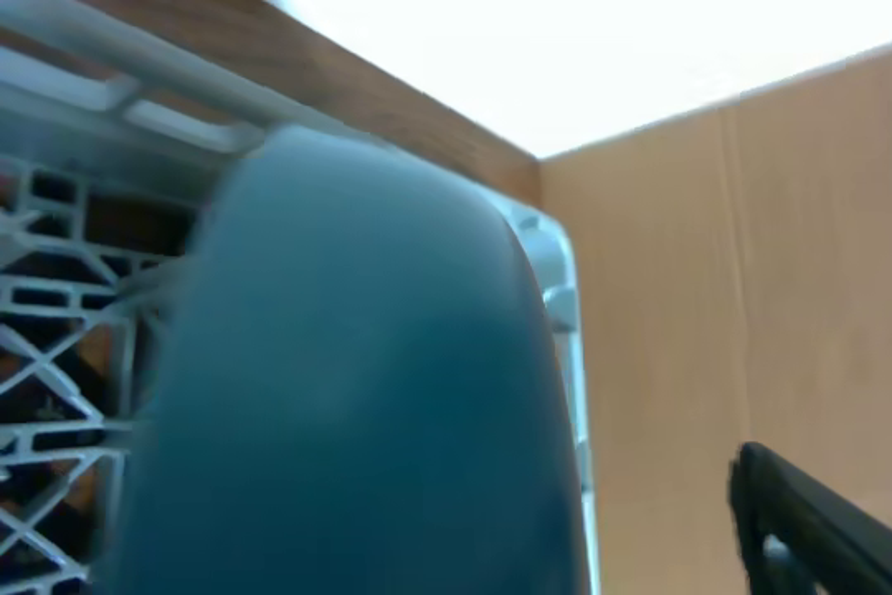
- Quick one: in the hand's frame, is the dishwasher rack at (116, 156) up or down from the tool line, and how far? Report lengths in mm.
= up 39
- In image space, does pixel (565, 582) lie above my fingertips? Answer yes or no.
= No
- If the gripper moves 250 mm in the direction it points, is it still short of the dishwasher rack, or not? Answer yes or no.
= No
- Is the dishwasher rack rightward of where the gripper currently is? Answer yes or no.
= No
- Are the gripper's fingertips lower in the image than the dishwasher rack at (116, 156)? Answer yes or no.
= Yes
